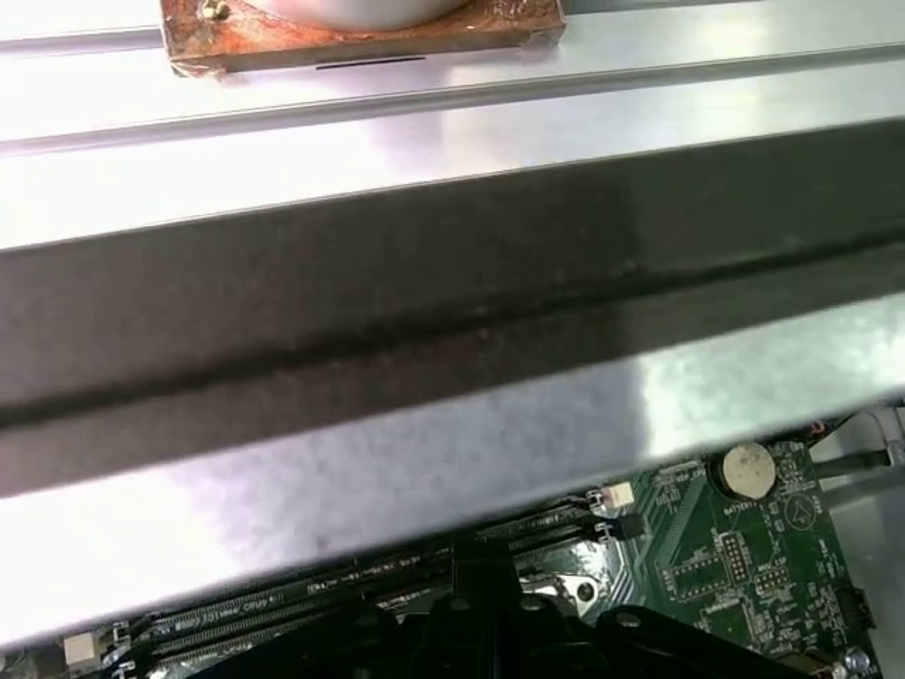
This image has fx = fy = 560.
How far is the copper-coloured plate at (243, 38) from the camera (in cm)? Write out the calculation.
Physical size ≈ 15.3 cm
Edge pixels: (166, 37), (559, 37)
Size in pixels = 559 - 166 = 393 px
Distance = focal length · physical size / size in pixels = 560 · 15.3 / 393 = 21.8 cm
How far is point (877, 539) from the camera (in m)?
0.214
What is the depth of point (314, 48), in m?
0.211
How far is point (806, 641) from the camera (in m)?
0.187
